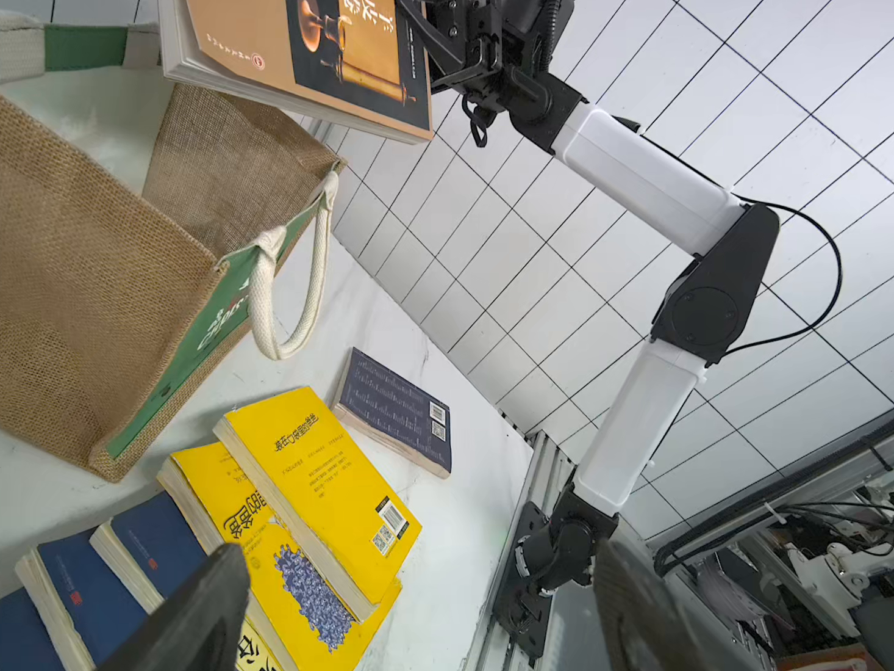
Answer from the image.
Relative to the gripper's fingertips, the yellow book at [316, 640] is positioned 73mm left, 250mm down and 116mm forward.
The fingertips would draw level with the canvas bag at [69, 297] after a forward move of 161mm.
To line the gripper up with the canvas bag at [69, 297], it needs to move 202mm left.
